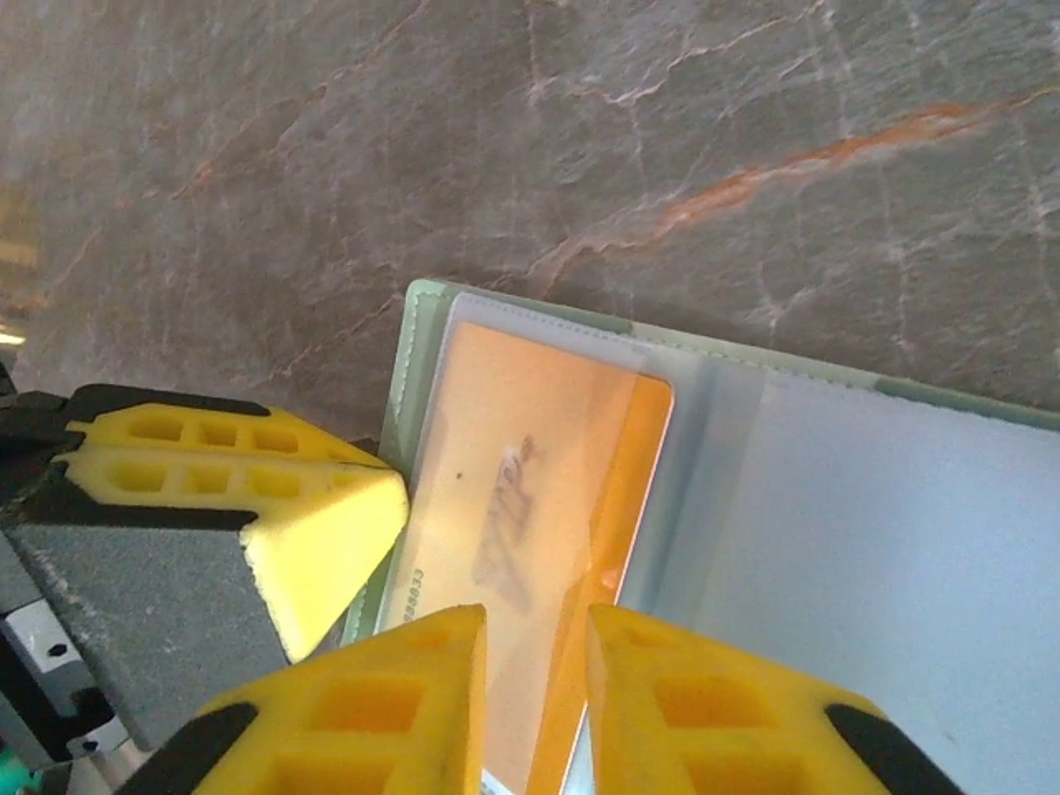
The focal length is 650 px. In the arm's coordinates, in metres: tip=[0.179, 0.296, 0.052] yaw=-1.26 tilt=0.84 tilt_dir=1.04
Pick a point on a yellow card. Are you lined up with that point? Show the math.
Yellow card: at (547, 434)
Going straight down, the gripper lands at: (634, 605)
Error right in the picture ≈ -0.016 m
Error up in the picture ≈ 0.031 m
Picture right, in the arm's axes = (cos(yaw), sin(yaw)) = (cos(-1.26), sin(-1.26)) = (0.306, -0.952)
Picture up, in the arm's axes = (-sin(yaw), cos(yaw)) = (0.952, 0.306)
Move = error right * picture right + error up * picture up = -0.016 * (0.306, -0.952) + 0.031 * (0.952, 0.306) = (0.025, 0.025) m
New position = tip + move = (0.179, 0.296) + (0.025, 0.025) = (0.204, 0.321) m
Distance to move = sqrt(0.025^2 + 0.025^2) = 0.035 m
Lined up (within 0.02 m)? 0.035 >= 0.02, so no
